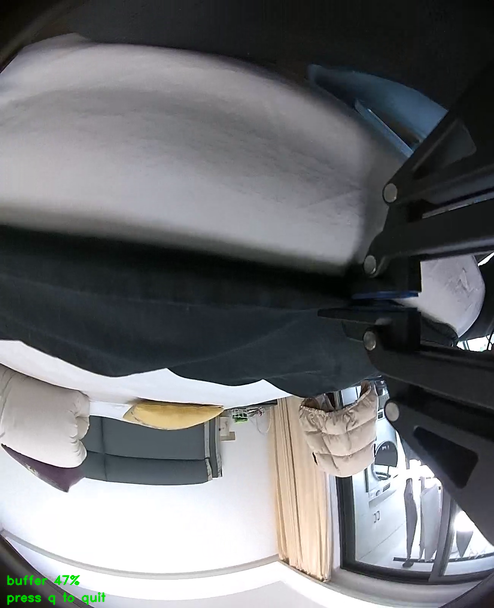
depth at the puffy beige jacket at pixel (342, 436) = 1.260 metres.
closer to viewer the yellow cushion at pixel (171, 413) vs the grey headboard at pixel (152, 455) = The yellow cushion.
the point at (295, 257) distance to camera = 0.113 metres.
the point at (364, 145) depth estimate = 0.067 metres.
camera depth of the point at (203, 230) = 0.095 metres.
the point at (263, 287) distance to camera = 0.110 metres.
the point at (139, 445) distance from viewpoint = 1.478 metres.
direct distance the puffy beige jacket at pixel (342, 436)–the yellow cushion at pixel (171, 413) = 1.051 metres.
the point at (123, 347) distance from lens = 0.131 metres.
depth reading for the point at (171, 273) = 0.098 metres.
